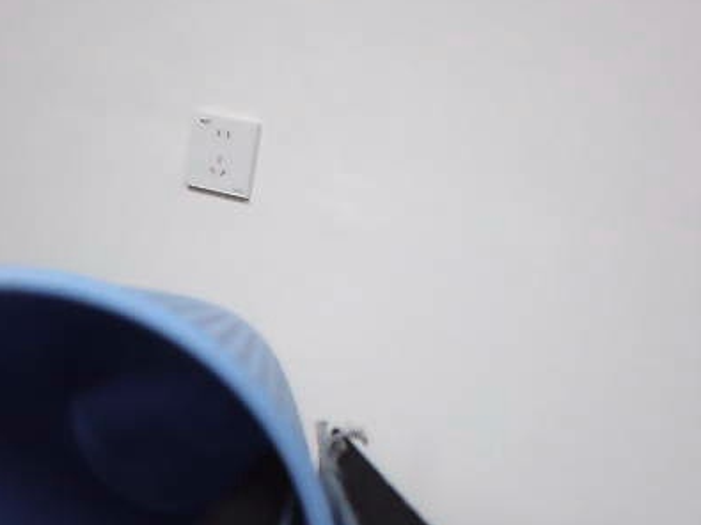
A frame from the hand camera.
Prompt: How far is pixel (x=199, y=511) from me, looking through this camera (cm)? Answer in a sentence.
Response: From the viewpoint of this photo, pixel (x=199, y=511) is 21.5 cm away.

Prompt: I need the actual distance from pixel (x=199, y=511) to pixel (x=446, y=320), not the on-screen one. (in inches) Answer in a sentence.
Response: Taking depth into account, pixel (x=199, y=511) and pixel (x=446, y=320) are 24.8 in apart.

